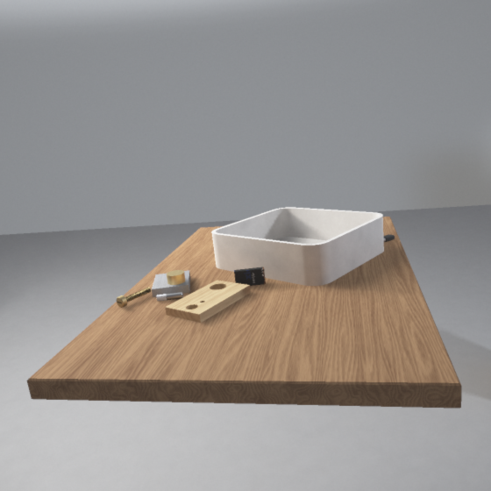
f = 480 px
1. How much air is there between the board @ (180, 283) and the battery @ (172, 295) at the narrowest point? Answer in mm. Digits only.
16
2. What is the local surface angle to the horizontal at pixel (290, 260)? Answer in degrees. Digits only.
90
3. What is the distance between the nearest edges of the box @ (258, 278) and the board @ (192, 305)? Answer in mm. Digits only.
11
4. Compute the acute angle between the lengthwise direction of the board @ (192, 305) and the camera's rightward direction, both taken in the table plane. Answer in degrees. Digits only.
54
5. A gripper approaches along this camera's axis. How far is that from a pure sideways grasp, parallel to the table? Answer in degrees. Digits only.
15
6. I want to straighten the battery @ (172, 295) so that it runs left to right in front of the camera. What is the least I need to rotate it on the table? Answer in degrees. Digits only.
4
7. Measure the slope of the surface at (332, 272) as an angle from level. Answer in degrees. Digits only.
90
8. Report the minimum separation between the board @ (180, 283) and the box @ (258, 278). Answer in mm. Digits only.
82
